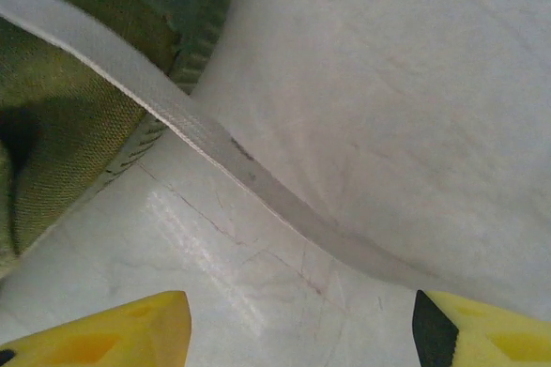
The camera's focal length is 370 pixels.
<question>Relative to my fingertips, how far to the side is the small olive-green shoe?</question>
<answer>My estimate is 6.6 cm left.</answer>
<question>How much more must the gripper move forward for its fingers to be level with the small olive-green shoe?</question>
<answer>Approximately 3.2 cm.</answer>
